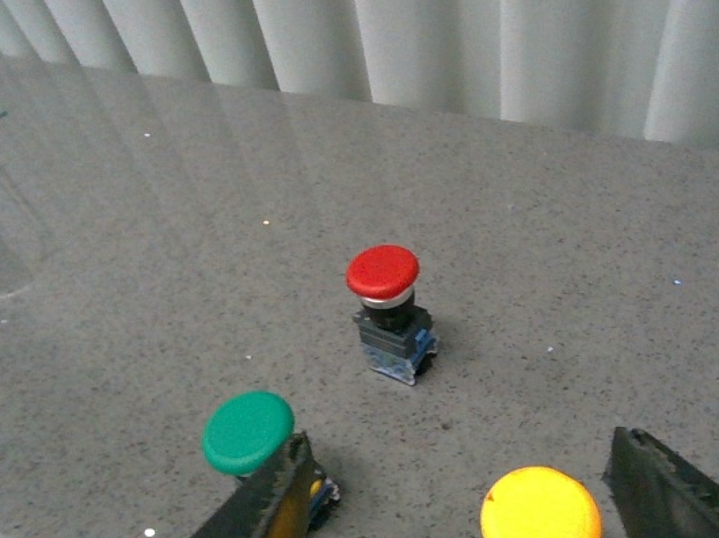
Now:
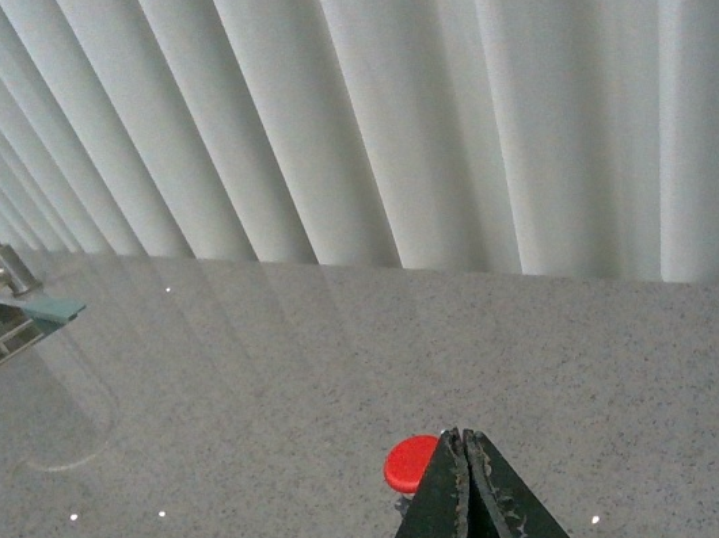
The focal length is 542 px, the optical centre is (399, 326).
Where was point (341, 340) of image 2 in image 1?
[301, 169]
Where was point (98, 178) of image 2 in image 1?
out of view
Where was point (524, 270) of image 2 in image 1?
[503, 116]
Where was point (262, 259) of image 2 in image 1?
[216, 80]
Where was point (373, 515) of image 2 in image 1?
[327, 334]
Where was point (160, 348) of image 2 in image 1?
[98, 164]
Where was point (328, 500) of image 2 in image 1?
[282, 318]
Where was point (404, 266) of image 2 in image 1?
[375, 100]
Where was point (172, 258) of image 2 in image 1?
[110, 70]
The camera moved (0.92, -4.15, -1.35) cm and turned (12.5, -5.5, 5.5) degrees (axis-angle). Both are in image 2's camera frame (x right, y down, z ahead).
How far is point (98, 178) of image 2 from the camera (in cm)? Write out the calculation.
In image 1: out of view, so can't triangulate
Depth ≈ 87.5 cm
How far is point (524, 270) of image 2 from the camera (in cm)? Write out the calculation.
In image 1: (503, 116)
Lens distortion: small
With the camera's turn undone = (503, 116) rotated by (-12.5, 5.5, -5.5) degrees = (536, 229)
Parallax in y = 229 - 270 = -41 px
Pixels from centre = 229 - 326 = -97 px
Depth = (focal length × move down - pixels from centre × move ahead) / parallax = (542 × (-4.15) - (-97) × (-1.35)) / (-41) = (-2249.3 - 130.95) / (-41) = -2380.25 / (-41) = 58.1 cm
